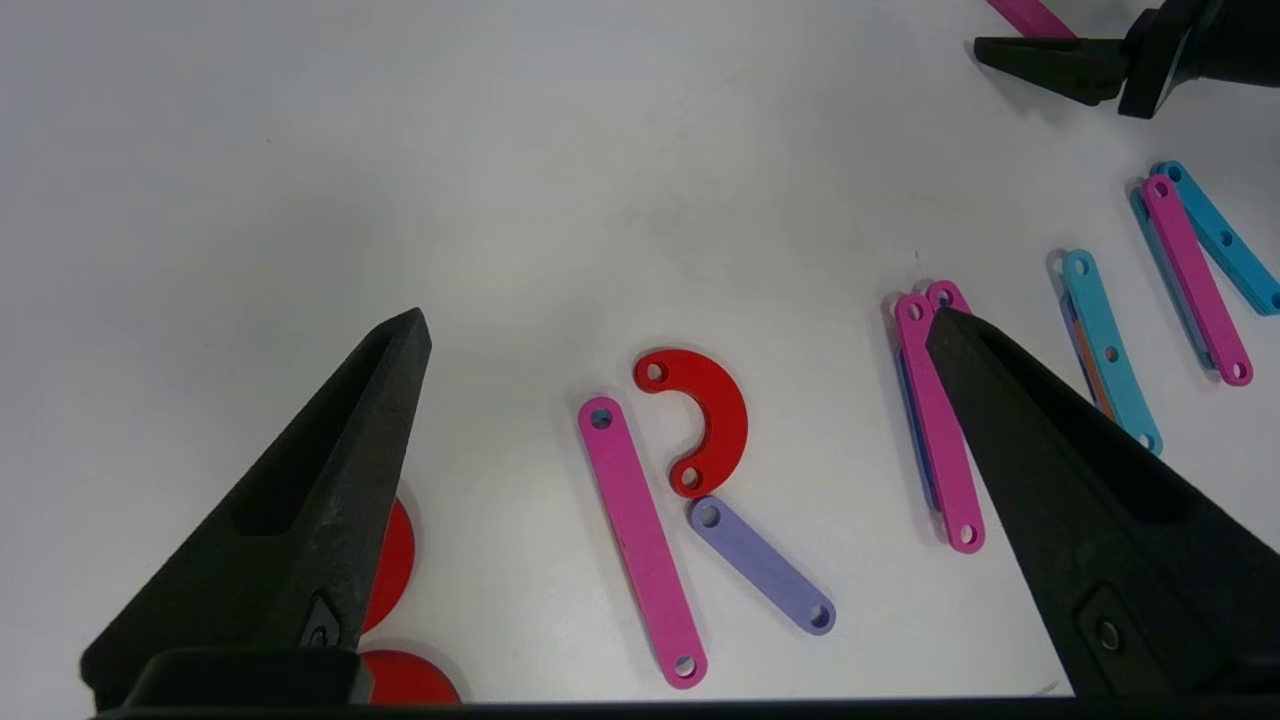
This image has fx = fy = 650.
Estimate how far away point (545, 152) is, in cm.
30.4
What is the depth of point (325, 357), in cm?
27.1
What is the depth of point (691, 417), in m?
0.302
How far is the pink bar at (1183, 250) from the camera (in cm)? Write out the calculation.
Actual size ≈ 13.1 cm
Edges: (1152, 176), (1240, 385)
Size in pixels = √((1240 - 1152)² + (385 - 176)²) = 227 px
Distance from the camera = focal length × actual size / size in pixels = 650 × 13.1 / 227 = 37.5 cm
